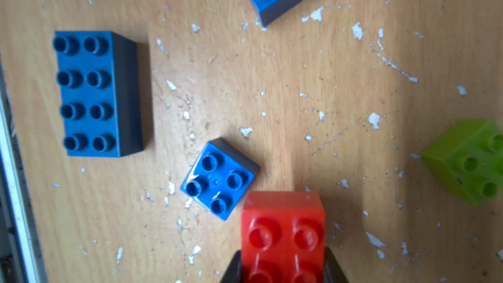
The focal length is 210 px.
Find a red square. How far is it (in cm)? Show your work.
Pixel: (283, 217)
Opposite edges: (241, 261), (324, 261)
Apparent size = 324 − 241 = 83 px
True size ≈ 3.0 cm
Depth = focal length × true size ÷ apparent size = 210 × 3.0 ÷ 83 = 7.6 cm
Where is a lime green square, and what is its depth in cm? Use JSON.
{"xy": [474, 159], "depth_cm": 10.7}
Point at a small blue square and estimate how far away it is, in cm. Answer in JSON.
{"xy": [220, 178], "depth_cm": 11.6}
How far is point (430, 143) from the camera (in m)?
0.13
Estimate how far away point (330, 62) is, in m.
0.12
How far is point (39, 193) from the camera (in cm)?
14.3
